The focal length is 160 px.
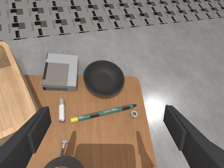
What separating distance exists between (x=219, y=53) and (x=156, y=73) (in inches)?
9.23

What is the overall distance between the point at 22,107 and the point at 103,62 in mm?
183

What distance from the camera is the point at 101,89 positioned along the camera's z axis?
0.340m

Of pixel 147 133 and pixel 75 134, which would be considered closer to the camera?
pixel 75 134

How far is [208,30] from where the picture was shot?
0.520 meters

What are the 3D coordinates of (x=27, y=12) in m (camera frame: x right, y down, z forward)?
(-0.666, -0.559, 1.256)

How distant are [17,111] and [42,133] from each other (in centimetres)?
21.6

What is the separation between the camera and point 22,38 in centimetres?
113.4

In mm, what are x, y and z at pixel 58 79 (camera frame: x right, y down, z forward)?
(-105, -9, 310)

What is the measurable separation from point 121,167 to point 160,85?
0.656 feet

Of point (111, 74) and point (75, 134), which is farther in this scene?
point (111, 74)

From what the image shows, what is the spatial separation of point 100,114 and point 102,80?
0.259 feet

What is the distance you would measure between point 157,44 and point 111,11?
1158mm

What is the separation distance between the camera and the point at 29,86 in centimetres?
31.7

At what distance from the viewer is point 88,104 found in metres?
0.322

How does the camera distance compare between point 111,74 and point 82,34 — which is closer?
point 111,74

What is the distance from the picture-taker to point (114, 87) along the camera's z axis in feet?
1.129

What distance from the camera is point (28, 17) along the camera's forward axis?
1.234m

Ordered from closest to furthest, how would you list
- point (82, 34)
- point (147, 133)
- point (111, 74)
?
point (147, 133) → point (111, 74) → point (82, 34)

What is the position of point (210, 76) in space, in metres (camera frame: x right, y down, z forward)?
(0.261, -0.019, 0.426)

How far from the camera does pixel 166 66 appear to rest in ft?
1.358

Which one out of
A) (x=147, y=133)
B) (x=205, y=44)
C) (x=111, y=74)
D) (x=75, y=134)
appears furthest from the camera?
(x=205, y=44)

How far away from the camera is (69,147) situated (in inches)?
10.96
